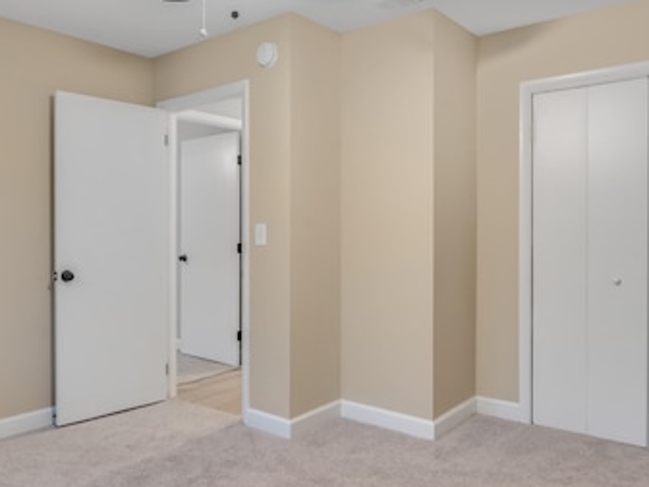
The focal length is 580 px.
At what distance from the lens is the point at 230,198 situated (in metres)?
4.92

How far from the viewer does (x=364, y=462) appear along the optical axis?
9.81ft

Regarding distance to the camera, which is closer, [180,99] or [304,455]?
[304,455]

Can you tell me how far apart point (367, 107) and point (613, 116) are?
4.41 feet

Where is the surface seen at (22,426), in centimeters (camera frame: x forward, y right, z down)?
(329, -176, 105)

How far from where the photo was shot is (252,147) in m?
3.44

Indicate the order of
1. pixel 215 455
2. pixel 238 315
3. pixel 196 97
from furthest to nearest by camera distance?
pixel 238 315
pixel 196 97
pixel 215 455

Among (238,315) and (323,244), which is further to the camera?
(238,315)

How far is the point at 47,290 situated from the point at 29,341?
1.01ft

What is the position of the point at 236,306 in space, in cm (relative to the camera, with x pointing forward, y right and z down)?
(493, -76, 53)

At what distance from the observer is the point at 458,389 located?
3.58m

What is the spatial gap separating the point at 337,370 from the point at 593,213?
1748 mm

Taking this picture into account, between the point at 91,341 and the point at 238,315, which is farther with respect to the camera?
the point at 238,315

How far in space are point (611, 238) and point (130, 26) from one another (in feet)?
9.88

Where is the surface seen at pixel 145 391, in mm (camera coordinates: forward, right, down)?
(3828, -1197, 978)

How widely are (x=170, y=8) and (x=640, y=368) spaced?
10.5 feet

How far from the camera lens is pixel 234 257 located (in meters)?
4.93

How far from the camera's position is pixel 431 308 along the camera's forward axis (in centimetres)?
330

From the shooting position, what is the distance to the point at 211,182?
5045 millimetres

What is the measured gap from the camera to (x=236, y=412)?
373 centimetres

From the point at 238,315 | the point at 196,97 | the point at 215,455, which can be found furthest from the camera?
the point at 238,315

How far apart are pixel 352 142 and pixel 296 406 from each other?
160 cm

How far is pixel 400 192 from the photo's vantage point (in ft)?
11.1
